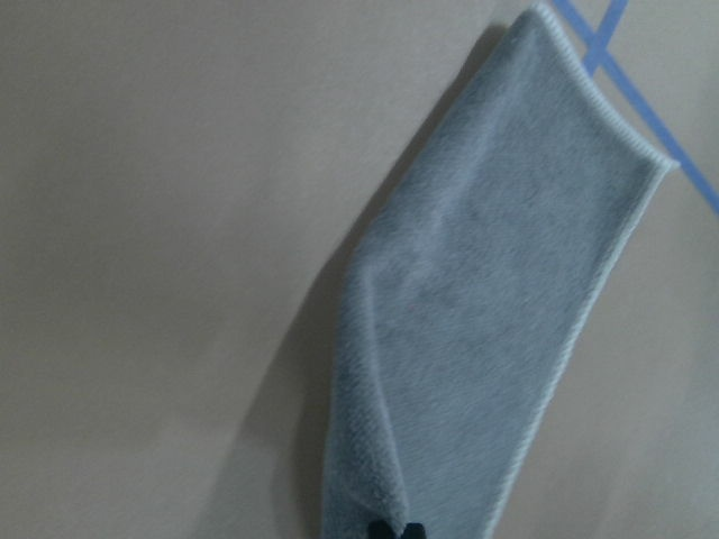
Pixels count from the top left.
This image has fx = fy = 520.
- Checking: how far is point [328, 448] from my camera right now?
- ~19.1cm.
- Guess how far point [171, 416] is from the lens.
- ~17.1cm.
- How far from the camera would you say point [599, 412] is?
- ~27.2cm.
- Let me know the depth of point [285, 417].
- ~19.0cm.
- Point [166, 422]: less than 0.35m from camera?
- Yes.
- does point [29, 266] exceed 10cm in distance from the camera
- Yes.
